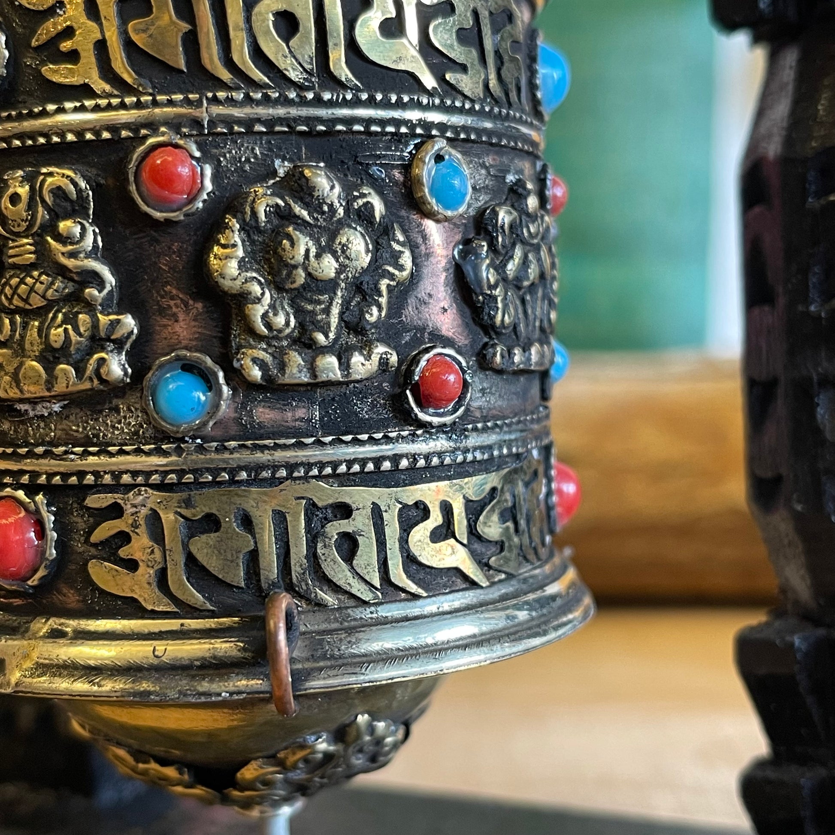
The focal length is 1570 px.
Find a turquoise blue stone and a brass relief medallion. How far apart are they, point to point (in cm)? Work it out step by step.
Turquoise blue stone: pixel (553, 77), depth ~ 16.8 cm
Brass relief medallion: pixel (310, 278), depth ~ 14.4 cm
Offset in the image plane ~ 3.4 cm
Depth offset = 16.8 - 14.4 = 2.4 cm
Total distance = sqrt(offset in the image plane**2 + depth offset**2) = sqrt(3.4**2 + 2.4**2) = 4.2 cm
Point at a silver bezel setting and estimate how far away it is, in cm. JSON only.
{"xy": [195, 156], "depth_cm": 14.2}
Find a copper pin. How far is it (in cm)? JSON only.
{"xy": [279, 648], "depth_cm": 13.9}
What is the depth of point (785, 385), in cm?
17.6
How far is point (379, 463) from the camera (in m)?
0.146
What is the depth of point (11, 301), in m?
0.145
